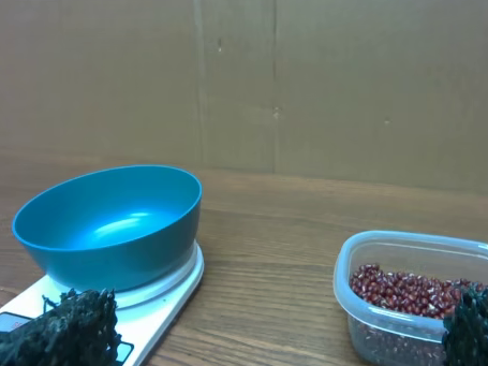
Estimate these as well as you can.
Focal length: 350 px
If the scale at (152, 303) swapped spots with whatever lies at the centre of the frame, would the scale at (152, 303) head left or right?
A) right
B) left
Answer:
A
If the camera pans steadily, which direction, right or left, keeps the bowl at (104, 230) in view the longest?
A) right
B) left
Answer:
B
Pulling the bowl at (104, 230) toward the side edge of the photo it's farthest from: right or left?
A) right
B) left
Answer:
A
